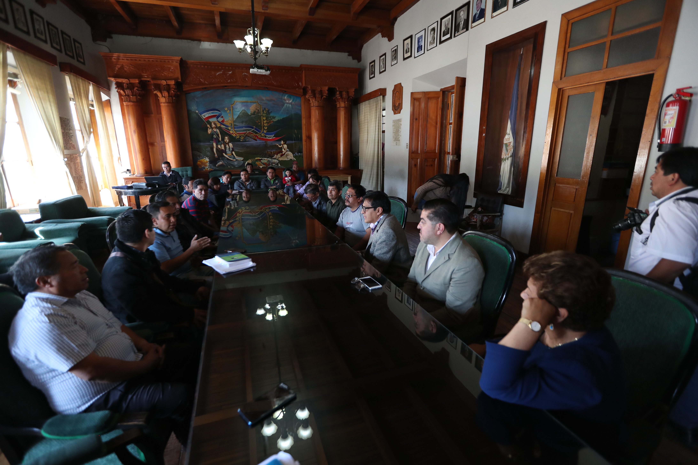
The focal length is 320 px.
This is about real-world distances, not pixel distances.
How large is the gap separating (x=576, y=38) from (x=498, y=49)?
3.66 feet

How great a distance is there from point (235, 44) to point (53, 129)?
3216 millimetres

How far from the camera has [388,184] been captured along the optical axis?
798 cm

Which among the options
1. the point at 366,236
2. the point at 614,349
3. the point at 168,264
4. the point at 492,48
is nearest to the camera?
the point at 614,349

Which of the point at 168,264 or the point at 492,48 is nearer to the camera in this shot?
the point at 168,264

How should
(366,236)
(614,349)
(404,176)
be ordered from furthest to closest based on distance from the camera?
(404,176)
(366,236)
(614,349)

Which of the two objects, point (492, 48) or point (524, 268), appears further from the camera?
point (492, 48)

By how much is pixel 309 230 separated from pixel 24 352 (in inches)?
78.3

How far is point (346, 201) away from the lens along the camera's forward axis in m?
3.28

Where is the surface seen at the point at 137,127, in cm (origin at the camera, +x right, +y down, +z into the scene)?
(-504, -250, 766)

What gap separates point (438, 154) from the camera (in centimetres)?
666

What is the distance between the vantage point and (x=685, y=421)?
1586mm

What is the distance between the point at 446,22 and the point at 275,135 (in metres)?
5.25

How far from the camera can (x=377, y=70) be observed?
8164 millimetres

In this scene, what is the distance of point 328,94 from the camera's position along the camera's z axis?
9141 mm

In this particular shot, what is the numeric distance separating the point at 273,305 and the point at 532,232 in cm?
363

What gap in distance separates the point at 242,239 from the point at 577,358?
7.46 ft

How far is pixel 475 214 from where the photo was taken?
4133 millimetres

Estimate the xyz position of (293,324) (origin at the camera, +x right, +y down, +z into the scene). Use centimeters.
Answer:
(-22, 37, 128)

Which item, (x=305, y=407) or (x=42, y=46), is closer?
(x=305, y=407)

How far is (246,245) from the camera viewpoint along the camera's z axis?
7.85 feet

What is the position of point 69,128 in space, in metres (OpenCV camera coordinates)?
(-4.99, -1.86, 5.76)

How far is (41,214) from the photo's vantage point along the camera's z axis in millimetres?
4105
